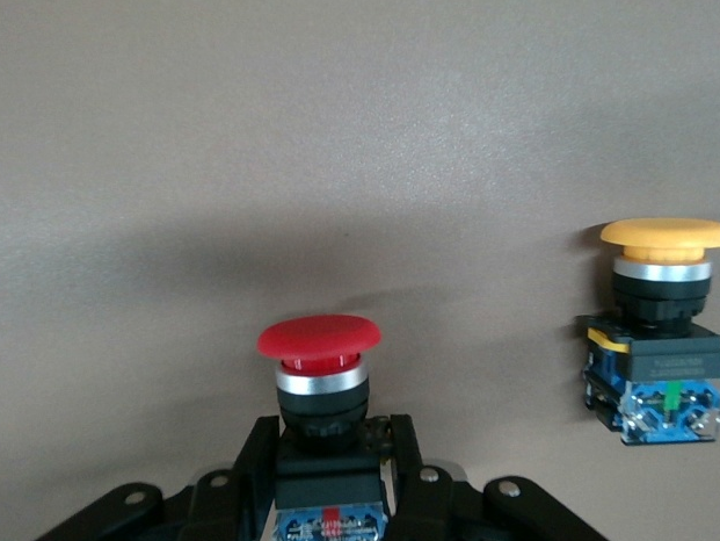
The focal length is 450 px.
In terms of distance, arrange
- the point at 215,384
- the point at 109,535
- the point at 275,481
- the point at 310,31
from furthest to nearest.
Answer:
the point at 215,384 → the point at 310,31 → the point at 275,481 → the point at 109,535

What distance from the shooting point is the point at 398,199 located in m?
0.164

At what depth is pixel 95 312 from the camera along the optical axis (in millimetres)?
170

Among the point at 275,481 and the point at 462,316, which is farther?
the point at 462,316

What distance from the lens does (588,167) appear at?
16.3 cm

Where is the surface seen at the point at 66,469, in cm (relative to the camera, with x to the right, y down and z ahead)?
(-11.9, 8.1, 18.0)

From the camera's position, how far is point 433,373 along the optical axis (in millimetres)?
175

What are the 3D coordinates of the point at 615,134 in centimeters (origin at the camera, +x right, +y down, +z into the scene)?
(9.2, -4.9, 16.1)

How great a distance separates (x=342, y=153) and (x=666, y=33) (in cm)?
12.1

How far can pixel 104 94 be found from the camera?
0.518 feet

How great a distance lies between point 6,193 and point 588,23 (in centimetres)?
21.6

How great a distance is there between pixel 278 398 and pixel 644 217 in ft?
0.484

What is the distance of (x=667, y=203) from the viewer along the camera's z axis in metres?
0.165

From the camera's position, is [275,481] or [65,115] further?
[65,115]

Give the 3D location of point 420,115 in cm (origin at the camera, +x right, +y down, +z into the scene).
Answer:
(2.1, -5.5, 16.0)

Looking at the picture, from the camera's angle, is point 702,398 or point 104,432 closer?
point 702,398

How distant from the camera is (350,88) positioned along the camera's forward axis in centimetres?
15.8

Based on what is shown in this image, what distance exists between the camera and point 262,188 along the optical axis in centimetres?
16.3

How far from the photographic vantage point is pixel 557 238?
167 millimetres

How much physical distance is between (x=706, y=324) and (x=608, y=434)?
2.28 inches

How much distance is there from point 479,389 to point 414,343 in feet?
0.107

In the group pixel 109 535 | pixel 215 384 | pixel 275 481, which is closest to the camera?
pixel 109 535

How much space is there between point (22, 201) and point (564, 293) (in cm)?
20.4
